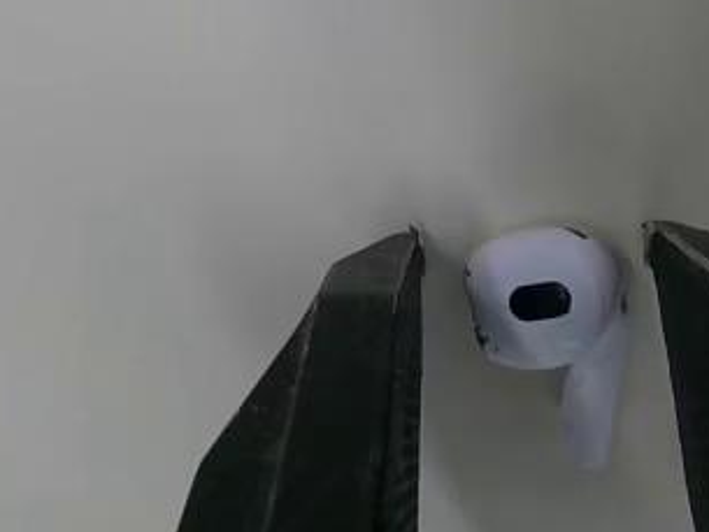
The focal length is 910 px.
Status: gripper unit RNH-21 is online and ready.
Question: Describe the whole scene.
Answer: A white wireless earbud rests on a plain, pale grey surface. Two dark gripper fingers reach in from the lower part of the view, one on each side of it. Nothing else is in sight.

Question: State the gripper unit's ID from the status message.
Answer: The gripper unit's ID is RNH-21.

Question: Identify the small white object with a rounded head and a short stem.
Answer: It is a wireless earbud.

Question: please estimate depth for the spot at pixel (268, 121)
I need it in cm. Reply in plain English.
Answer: It's about 9.7 centimetres away.

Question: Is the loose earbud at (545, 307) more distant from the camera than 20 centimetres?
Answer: Nope.

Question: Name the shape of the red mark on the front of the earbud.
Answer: The mark is black, and it's a rounded oval.

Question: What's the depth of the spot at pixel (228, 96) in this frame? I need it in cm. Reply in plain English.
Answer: 9.7 centimetres, roughly.

